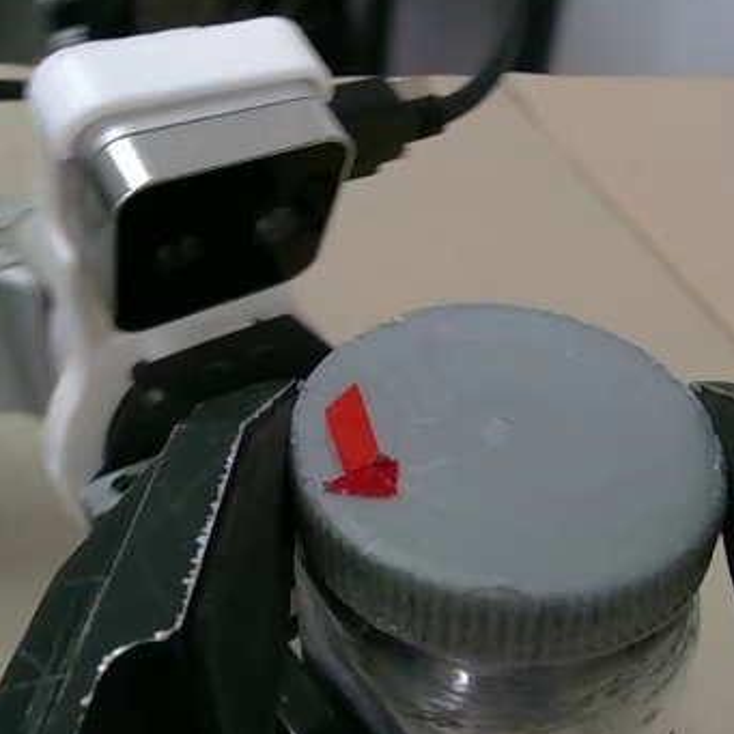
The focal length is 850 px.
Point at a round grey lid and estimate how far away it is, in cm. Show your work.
Position in the image: (547, 530)
Opposite edges: (295, 483), (724, 483)
Size in the image = 724 − 295 = 429 px
True size ≈ 4.3 cm
Depth = focal length × true size ÷ size in the image = 850 × 4.3 ÷ 429 = 8.5 cm
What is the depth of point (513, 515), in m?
0.081
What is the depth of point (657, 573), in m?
0.077
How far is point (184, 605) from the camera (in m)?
0.060
